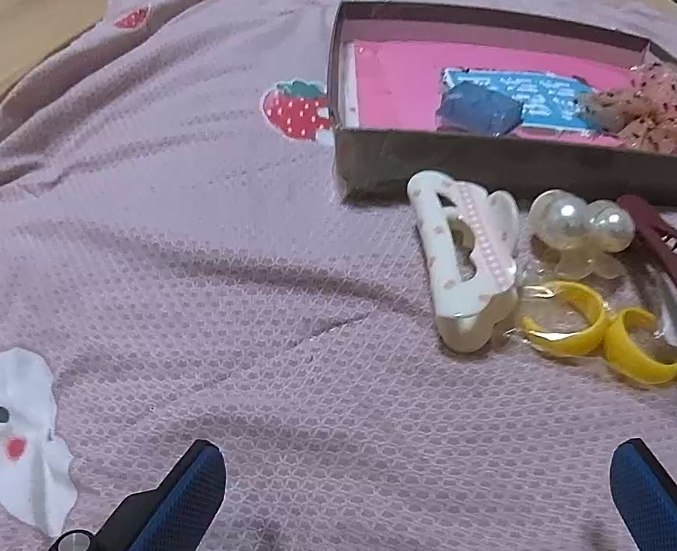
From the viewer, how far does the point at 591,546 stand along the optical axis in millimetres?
117

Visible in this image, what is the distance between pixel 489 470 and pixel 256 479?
0.08 meters

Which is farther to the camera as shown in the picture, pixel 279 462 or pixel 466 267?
pixel 466 267

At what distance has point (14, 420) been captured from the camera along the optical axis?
6.37 inches

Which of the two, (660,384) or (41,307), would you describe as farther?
(41,307)

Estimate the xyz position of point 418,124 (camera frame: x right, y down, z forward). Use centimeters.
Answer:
(4.6, -9.3, 27.7)

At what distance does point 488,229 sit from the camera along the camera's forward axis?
0.572ft

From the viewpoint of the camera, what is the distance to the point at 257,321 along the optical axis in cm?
18.1

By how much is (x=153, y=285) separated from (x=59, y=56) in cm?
28.2

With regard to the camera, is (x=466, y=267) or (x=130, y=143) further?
(x=130, y=143)

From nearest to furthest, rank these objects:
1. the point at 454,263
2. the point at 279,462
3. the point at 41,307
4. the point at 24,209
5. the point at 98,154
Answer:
the point at 279,462
the point at 454,263
the point at 41,307
the point at 24,209
the point at 98,154

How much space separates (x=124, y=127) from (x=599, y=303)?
0.975ft

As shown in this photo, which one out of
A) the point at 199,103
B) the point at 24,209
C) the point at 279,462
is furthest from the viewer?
the point at 199,103

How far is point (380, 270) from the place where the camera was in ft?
0.65

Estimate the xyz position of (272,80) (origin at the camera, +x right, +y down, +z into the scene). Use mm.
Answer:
(-49, -135, 311)

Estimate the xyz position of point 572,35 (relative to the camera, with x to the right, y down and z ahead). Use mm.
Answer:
(206, -229, 363)

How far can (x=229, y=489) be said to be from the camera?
141 mm

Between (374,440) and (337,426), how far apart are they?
13mm

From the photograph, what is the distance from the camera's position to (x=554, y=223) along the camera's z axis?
0.593 feet

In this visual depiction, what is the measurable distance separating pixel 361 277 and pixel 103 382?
11.3cm

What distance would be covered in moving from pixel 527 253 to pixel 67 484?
21.6 cm

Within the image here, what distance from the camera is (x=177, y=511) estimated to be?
0.08 m

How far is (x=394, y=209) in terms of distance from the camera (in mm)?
226
